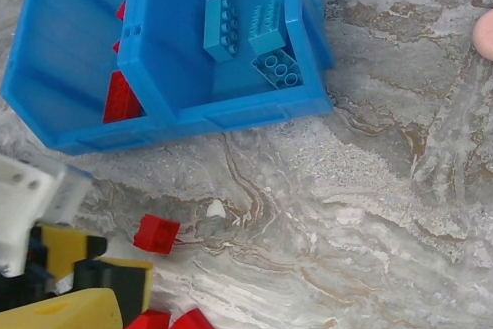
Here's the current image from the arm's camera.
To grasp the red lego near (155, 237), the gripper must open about 1.3 inches.
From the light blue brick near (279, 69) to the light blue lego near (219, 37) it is 3.1 inches.
